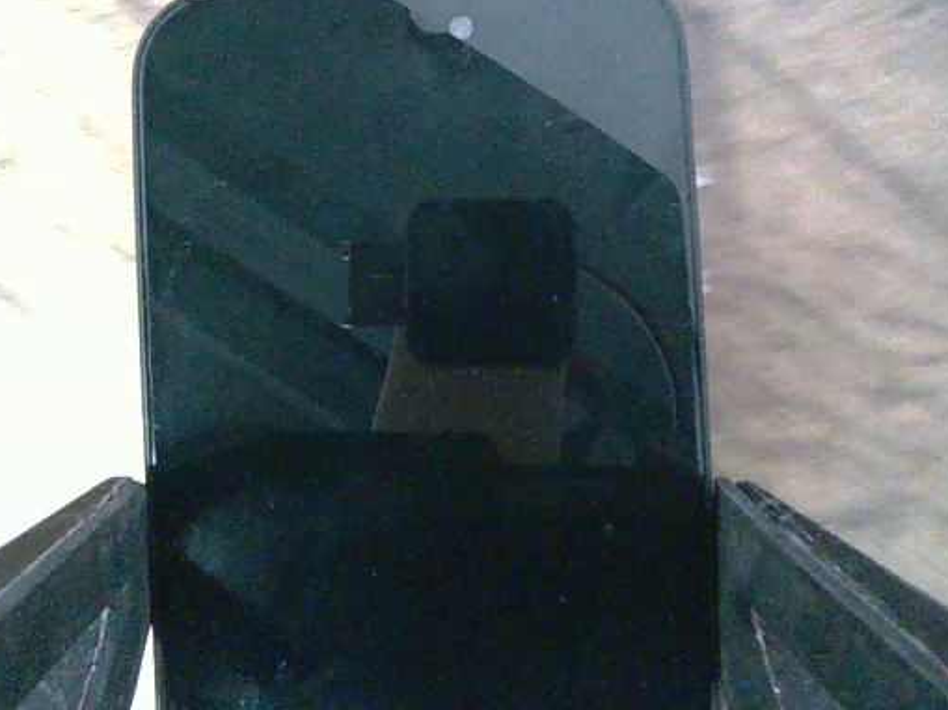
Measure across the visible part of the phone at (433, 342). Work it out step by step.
Actual size ≈ 7.0 cm
Endpoints: (144, 354), (701, 332)
Size in the image = sqrt((701 - 144)^2 + (354 - 332)^2) = 557 px
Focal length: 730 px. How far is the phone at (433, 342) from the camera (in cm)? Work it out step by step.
Distance = focal length * actual size / size in the image = 730 * 7.0 / 557 = 9.2 cm
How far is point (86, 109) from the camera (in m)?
0.11
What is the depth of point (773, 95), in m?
0.10
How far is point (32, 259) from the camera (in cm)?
11.1
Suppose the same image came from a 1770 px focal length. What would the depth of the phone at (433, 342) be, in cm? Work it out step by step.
Distance = focal length * actual size / size in the image = 1770 * 7.0 / 557 = 22.2 cm
